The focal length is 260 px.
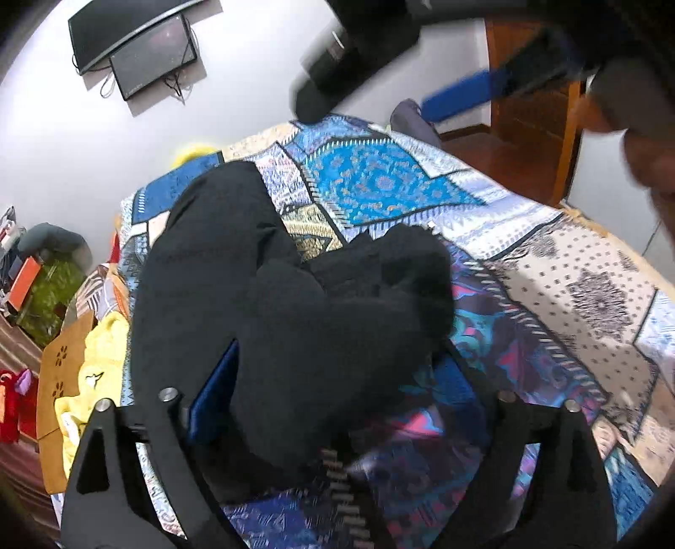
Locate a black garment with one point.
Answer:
[236, 270]

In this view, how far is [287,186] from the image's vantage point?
1.438 feet

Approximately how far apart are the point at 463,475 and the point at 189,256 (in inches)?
9.12

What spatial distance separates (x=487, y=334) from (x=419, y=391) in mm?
78

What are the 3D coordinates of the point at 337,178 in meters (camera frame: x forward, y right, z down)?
(0.419, -0.001, -0.158)

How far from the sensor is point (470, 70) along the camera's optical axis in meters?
1.279

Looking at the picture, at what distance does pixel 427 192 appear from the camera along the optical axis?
1.348ft

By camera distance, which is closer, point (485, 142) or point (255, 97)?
point (255, 97)

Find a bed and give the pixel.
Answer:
[570,262]

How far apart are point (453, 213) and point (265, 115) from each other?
117.9cm

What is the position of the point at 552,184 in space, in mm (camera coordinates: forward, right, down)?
(1115, 1326, -540)

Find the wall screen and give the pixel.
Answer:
(144, 59)

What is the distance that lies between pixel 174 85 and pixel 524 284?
4.642ft

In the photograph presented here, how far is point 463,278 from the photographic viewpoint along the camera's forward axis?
9.21 inches

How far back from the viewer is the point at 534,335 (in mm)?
169

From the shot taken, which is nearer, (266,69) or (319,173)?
(319,173)

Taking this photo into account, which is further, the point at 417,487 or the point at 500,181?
the point at 500,181

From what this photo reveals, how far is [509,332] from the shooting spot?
180mm

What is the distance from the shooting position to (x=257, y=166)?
52.9 centimetres

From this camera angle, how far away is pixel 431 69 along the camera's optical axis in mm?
1216
